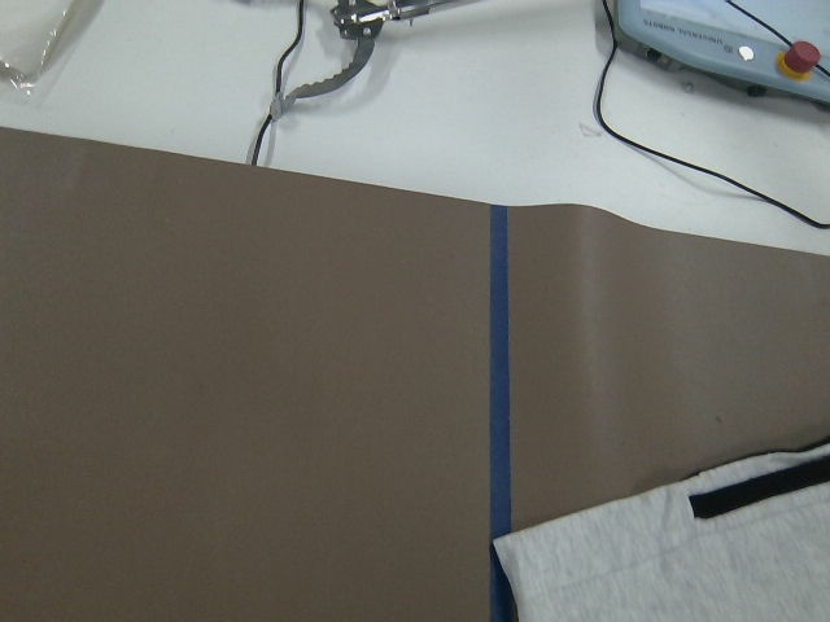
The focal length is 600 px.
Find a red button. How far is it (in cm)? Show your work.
Pixel: (802, 57)
Edge pixels: (793, 70), (812, 45)
Span in the image = sqrt((812 - 793)^2 + (70 - 45)^2) = 31 px
Actual span ≈ 2.9 cm
Distance = focal length * actual span / span in the image = 600 * 2.9 / 31 = 56.1 cm
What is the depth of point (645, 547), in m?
0.284
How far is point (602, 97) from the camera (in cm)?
56.3
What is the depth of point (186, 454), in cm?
26.9
